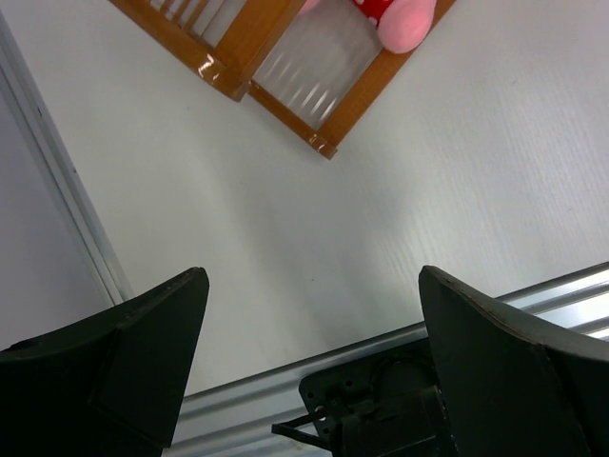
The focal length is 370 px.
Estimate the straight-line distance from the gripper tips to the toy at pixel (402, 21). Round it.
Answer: The distance separating the toy at pixel (402, 21) from the fingertips is 0.19m.
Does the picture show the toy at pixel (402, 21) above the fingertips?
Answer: Yes.
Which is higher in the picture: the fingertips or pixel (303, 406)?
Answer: In the picture, the fingertips appear higher than pixel (303, 406).
